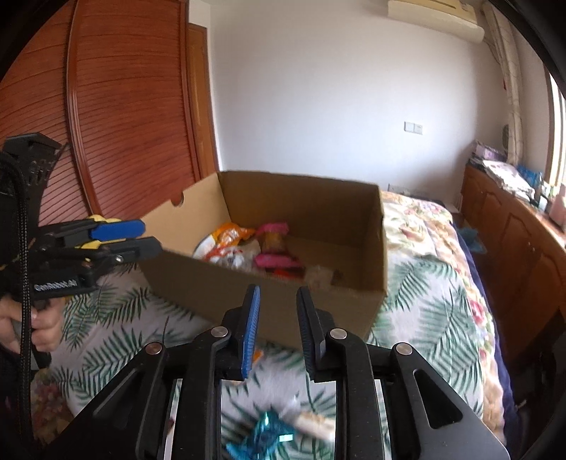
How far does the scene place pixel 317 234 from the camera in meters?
0.399

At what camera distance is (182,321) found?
0.266 meters

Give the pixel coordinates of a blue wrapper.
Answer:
(265, 437)

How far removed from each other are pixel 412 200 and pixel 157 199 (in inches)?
56.54

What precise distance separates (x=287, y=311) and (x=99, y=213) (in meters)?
0.921

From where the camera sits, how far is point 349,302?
5.87 inches

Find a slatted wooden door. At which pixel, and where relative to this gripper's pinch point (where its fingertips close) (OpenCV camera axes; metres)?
[116,124], offset (-0.698, -0.513, 0.531)

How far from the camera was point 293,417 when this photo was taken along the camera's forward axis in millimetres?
150

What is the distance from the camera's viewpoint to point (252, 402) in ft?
0.576

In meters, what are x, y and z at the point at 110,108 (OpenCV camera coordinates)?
(-0.709, -0.535, 0.604)

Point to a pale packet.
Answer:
[315, 421]

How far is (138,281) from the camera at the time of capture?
33.2 centimetres

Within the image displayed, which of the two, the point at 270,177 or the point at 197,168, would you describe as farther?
the point at 197,168

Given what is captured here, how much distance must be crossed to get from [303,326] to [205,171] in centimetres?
164.8

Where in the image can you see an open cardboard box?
(268,293)

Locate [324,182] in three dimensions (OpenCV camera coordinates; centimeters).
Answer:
(7.8, -8.6, 34.4)

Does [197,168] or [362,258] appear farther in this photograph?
[197,168]

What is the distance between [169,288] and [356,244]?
315mm

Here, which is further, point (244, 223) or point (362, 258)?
point (244, 223)

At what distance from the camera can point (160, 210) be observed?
295 mm

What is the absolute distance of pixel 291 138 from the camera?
1916mm
